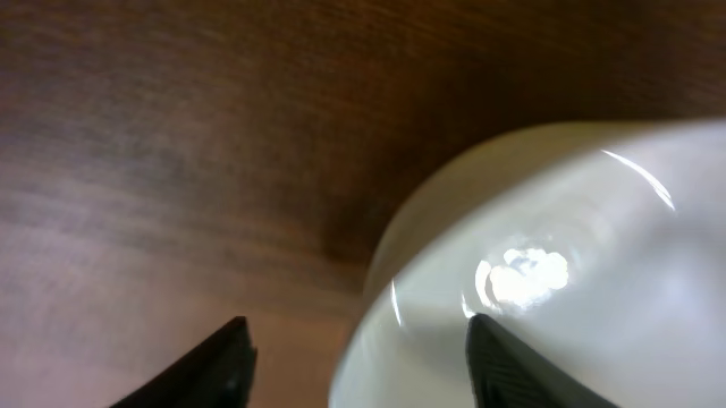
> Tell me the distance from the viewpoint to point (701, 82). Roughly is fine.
roughly 92 mm
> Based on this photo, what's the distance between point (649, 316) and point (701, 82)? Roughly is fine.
roughly 71 mm
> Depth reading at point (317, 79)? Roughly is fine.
roughly 91 mm
